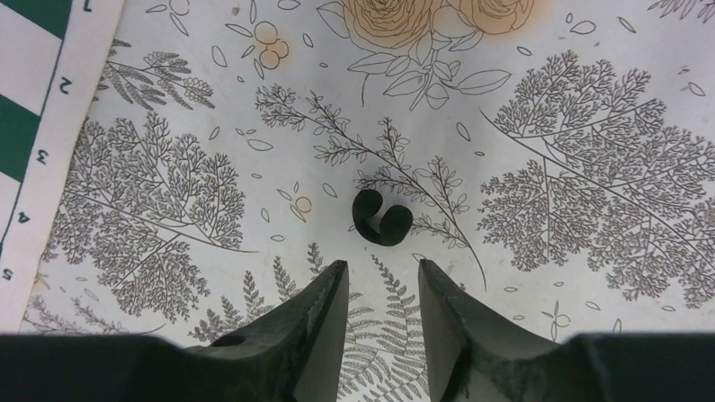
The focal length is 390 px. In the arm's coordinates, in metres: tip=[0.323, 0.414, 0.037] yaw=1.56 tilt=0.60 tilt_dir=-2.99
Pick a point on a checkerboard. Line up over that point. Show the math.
Checkerboard: pixel (27, 90)
Going straight down, the gripper lands at: (389, 245)
Gap right in the picture ≈ -0.161 m
Gap up in the picture ≈ 0.067 m
Picture right, in the arm's axes = (cos(yaw), sin(yaw)) = (cos(1.56), sin(1.56)) = (0.011, 1.000)
Picture up, in the arm's axes = (-sin(yaw), cos(yaw)) = (-1.000, 0.011)
Move = gap right × picture right + gap up × picture up = -0.161 × (0.011, 1.000) + 0.067 × (-1.000, 0.011) = (-0.069, -0.160) m
Target = tip + move = (0.323, 0.414) + (-0.069, -0.160) = (0.254, 0.254) m
Distance to move = √((-0.069)² + (-0.160)²) = 0.174 m
Already lined up (within 0.02 m)? 0.174 ≥ 0.02, so no
